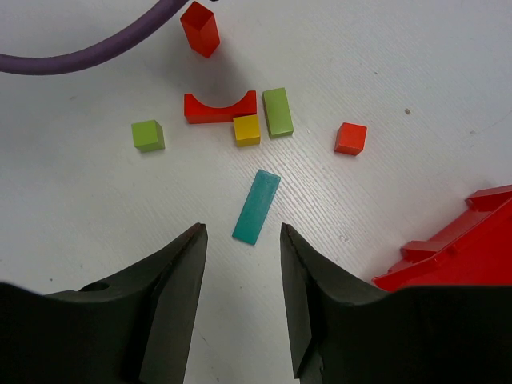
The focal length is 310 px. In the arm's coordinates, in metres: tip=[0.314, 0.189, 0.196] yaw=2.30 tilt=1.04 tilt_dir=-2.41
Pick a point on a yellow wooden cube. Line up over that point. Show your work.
Yellow wooden cube: pixel (248, 135)
Going straight down, the gripper lands at: (252, 239)
Gap right in the picture: about -0.004 m
Gap up in the picture: about 0.105 m
Picture right, in the arm's axes = (cos(yaw), sin(yaw)) = (cos(2.30), sin(2.30)) = (-0.666, 0.746)
Picture up, in the arm's axes = (-sin(yaw), cos(yaw)) = (-0.746, -0.666)
Move = gap right * picture right + gap up * picture up = -0.004 * (-0.666, 0.746) + 0.105 * (-0.746, -0.666) = (-0.076, -0.073) m
Target = tip + move = (0.314, 0.189) + (-0.076, -0.073) = (0.238, 0.116) m
Length of the move = sqrt((-0.076)^2 + (-0.073)^2) = 0.105 m
Lined up before moving (within 0.02 m)? 0.105 >= 0.02, so no
